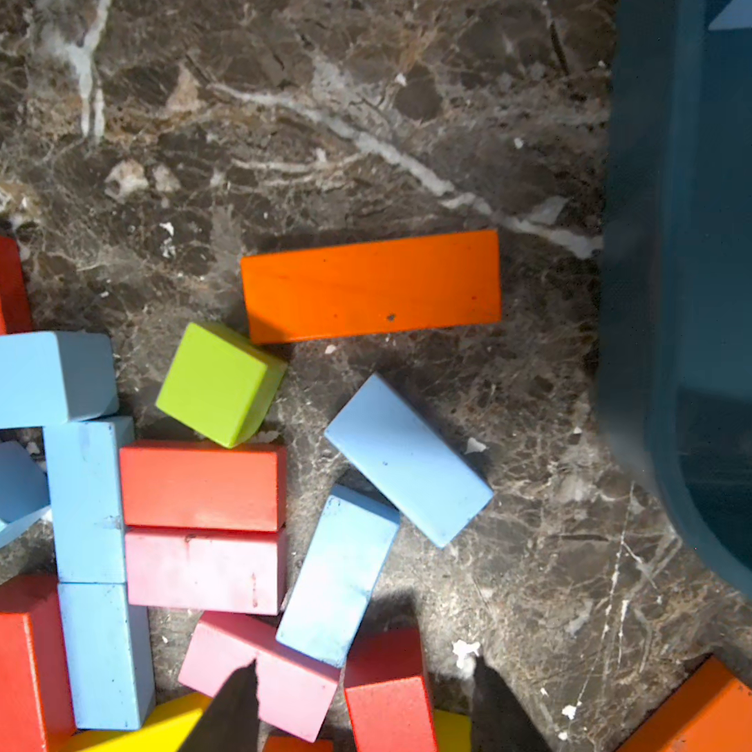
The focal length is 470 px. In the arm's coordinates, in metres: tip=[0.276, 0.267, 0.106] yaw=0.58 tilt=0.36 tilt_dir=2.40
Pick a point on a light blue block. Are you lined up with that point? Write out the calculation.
Light blue block: at (378, 433)
Where the gripper would land: (383, 538)
Offset right in the image ≈ -0.002 m
Offset up in the image ≈ 0.037 m
Image right, in the arm's axes = (cos(yaw), sin(yaw)) = (cos(0.58), sin(0.58)) = (0.836, 0.548)
Image up, in the arm's axes = (-sin(yaw), cos(yaw)) = (-0.548, 0.836)
Move = offset right × image right + offset up × image up = -0.002 × (0.836, 0.548) + 0.037 × (-0.548, 0.836) = (-0.022, 0.030) m
Target = tip + move = (0.276, 0.267) + (-0.022, 0.030) = (0.254, 0.297) m
Length of the move = √((-0.022)² + 0.030²) = 0.037 m
Lined up (within 0.02 m)? 0.037 ≥ 0.02, so no
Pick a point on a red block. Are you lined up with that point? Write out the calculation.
Red block: at (10, 620)
Where the gripper would land: (383, 538)
Offset right in the image ≈ -0.140 m
Offset up in the image ≈ -0.029 m
Image right, in the arm's axes = (cos(yaw), sin(yaw)) = (cos(0.58), sin(0.58)) = (0.836, 0.548)
Image up, in the arm's axes = (-sin(yaw), cos(yaw)) = (-0.548, 0.836)
Move = offset right × image right + offset up × image up = -0.140 × (0.836, 0.548) + (-0.029) × (-0.548, 0.836) = (-0.101, -0.101) m
Target = tip + move = (0.276, 0.267) + (-0.101, -0.101) = (0.175, 0.166) m
Length of the move = √((-0.101)² + (-0.101)²) = 0.143 m
Lined up (within 0.02 m)? 0.143 ≥ 0.02, so no
